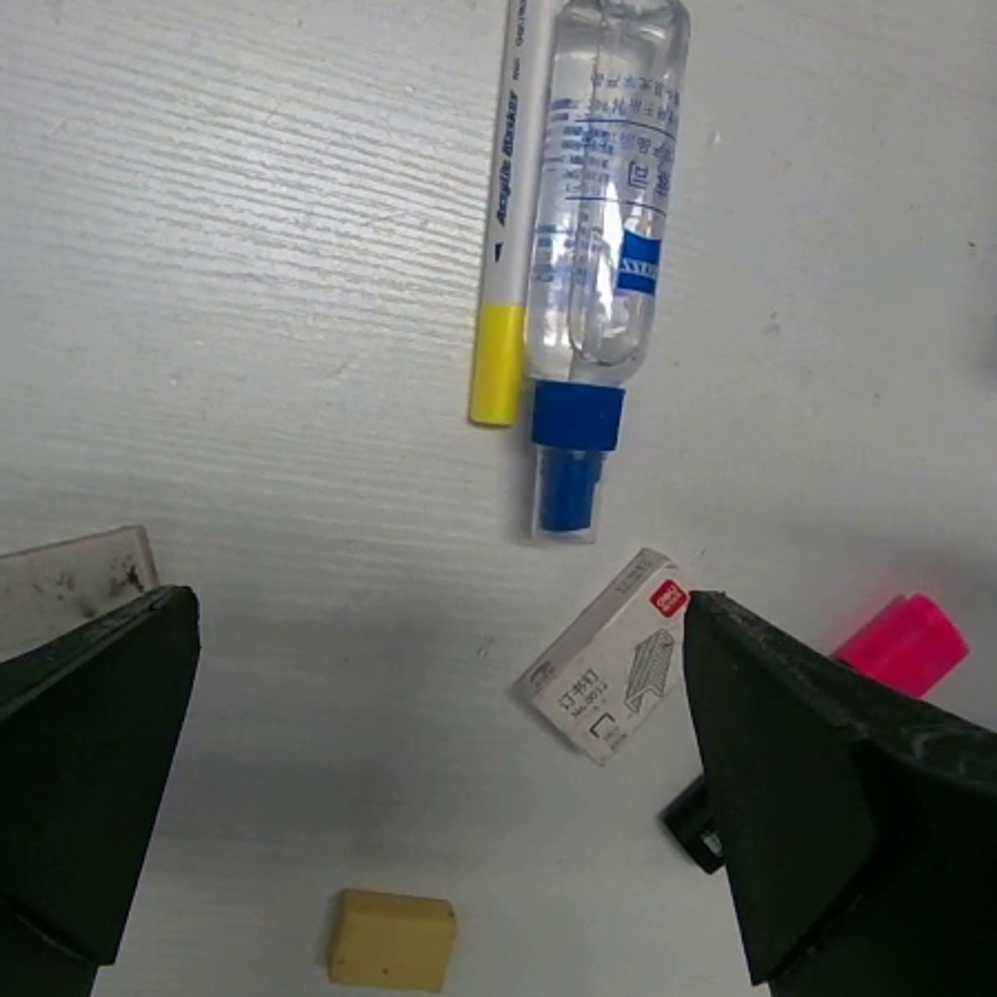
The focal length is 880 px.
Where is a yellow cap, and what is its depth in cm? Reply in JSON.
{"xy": [496, 385], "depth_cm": 22.5}
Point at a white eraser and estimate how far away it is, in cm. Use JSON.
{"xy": [12, 600], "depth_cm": 20.3}
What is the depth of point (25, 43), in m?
0.196
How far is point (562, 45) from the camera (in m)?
0.209
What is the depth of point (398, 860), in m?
0.248
